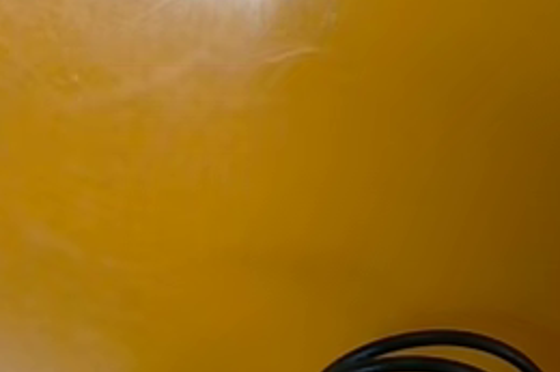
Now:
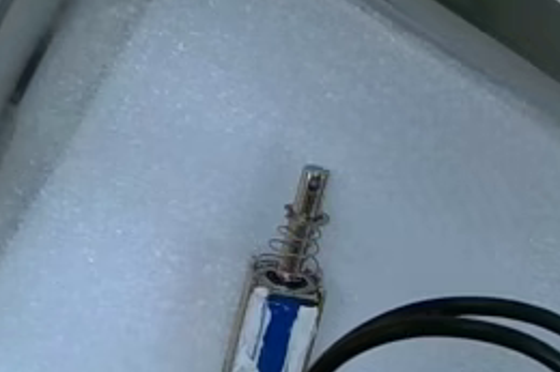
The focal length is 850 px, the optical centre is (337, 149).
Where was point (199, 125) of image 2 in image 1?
out of view
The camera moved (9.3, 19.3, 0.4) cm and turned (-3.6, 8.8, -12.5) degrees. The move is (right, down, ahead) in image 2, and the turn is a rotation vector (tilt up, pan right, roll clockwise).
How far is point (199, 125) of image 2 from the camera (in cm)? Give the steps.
Match in image 1: out of view, so can't triangulate
Depth by eye ≈ 16.8 cm
